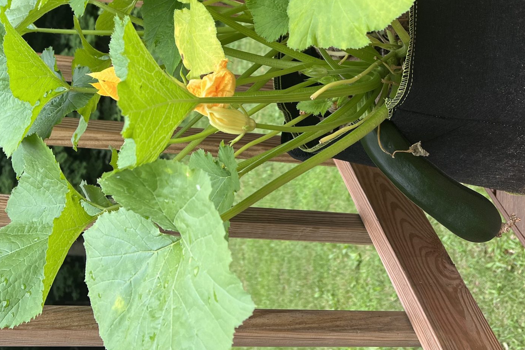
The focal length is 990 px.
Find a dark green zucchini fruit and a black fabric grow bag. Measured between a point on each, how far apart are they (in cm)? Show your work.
Dark green zucchini fruit: pixel (432, 187), depth ~ 116.9 cm
Black fabric grow bag: pixel (513, 59), depth ~ 117.5 cm
Gap across the image ~ 17.9 cm
Depth gap = 117.5 - 116.9 = 0.6 cm
Straight-line distance = sqrt(gap across the image**2 + depth gap**2) = sqrt(17.9**2 + 0.6**2) = 17.9 cm
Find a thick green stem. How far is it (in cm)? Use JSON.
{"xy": [313, 161], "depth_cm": 124.4}
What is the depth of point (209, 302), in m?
0.97
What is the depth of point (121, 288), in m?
1.09
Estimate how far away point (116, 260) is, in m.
1.09
